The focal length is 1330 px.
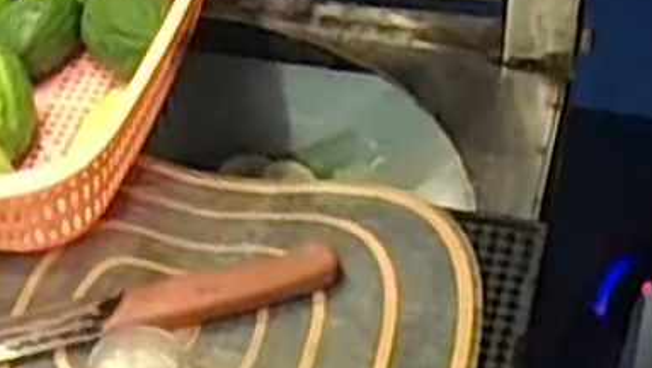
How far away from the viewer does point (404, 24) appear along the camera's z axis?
79.2 centimetres

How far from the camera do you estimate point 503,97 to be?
759 mm

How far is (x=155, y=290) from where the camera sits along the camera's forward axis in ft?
2.064

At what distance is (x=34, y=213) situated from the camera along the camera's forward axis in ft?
2.064

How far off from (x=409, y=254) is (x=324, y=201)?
59 mm

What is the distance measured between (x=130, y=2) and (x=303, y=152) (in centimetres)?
20.7

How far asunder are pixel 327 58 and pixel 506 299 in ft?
0.712

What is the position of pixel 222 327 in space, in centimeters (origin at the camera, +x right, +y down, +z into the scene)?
(-4.9, 6.8, 62.8)

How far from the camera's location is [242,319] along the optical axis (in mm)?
632

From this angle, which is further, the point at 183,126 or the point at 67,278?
the point at 183,126

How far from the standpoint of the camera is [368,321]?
63.4 cm

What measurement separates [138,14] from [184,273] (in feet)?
0.497

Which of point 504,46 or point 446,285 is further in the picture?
point 504,46

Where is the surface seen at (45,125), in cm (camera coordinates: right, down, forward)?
(-15.6, -3.3, 73.1)

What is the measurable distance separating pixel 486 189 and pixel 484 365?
0.383 feet

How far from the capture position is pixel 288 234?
672 millimetres

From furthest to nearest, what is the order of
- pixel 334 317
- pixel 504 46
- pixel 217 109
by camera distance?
pixel 217 109
pixel 504 46
pixel 334 317

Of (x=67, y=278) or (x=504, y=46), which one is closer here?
(x=67, y=278)

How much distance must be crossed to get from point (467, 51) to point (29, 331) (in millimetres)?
308

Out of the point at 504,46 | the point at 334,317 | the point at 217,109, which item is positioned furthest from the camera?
the point at 217,109

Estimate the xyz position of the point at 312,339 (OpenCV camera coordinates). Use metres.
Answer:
(-0.006, 0.073, 0.630)

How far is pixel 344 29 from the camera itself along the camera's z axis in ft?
2.593

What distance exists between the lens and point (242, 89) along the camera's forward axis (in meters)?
0.853
